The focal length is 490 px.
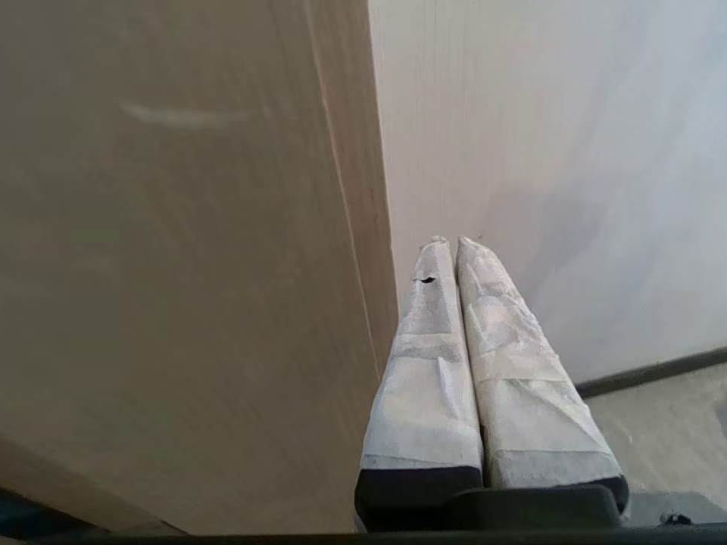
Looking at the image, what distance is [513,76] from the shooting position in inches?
12.79

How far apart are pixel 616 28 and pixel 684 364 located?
0.684 meters

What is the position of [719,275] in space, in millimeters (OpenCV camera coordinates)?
(448, 4, 583)

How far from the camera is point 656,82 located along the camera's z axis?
346 mm

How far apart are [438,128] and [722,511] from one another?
0.704 meters

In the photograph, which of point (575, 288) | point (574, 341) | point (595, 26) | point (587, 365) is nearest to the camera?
point (595, 26)

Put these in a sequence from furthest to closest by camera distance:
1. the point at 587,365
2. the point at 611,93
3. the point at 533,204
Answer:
the point at 587,365
the point at 533,204
the point at 611,93

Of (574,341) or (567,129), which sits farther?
(574,341)

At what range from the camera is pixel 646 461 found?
70.3 centimetres

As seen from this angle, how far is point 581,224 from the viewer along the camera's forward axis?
1.488 ft

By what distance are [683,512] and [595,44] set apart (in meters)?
0.675

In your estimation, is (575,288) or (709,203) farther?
(575,288)

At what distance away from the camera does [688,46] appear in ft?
1.075

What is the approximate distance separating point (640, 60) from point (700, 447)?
0.648 metres

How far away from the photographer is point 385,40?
0.292 metres

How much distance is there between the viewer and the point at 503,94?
33.3cm

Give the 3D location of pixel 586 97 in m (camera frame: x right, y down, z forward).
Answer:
(0.162, -0.127, 0.347)

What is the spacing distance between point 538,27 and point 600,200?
0.190m

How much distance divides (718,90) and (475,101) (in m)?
0.201

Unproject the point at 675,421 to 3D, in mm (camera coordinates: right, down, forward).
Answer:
(493, 237, 735)

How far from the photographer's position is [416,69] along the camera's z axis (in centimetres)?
31.0

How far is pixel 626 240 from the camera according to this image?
0.486m

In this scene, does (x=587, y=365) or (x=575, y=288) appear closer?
(x=575, y=288)
